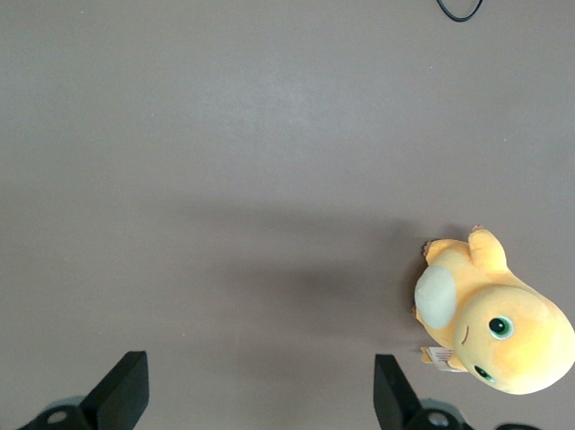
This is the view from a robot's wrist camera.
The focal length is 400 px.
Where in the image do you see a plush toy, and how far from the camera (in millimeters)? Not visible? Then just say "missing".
496,326, 461 millimeters
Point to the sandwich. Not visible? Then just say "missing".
missing
